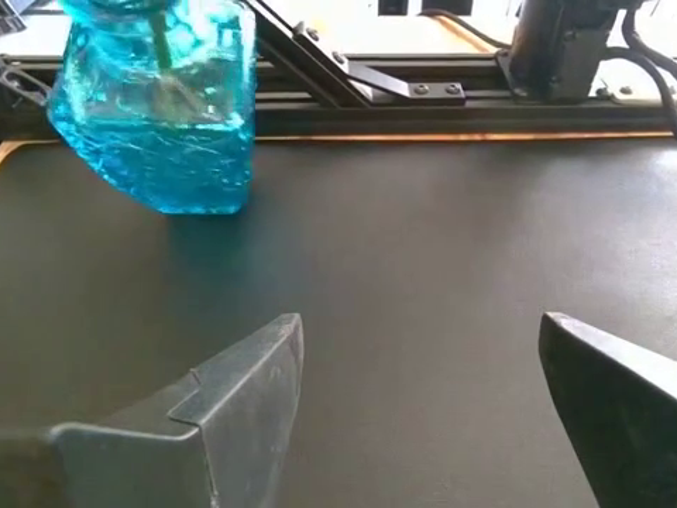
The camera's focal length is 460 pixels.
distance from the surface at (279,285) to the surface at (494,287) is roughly 10.4 cm
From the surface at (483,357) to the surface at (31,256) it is 22.8 cm.
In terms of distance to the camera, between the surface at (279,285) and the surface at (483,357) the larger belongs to the surface at (279,285).
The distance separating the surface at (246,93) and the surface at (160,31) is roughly 3.9 cm.
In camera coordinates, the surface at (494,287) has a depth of 21.6 cm.
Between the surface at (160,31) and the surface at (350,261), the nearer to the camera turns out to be the surface at (160,31).
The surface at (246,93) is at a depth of 20.5 cm.
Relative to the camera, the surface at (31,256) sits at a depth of 24.8 cm.
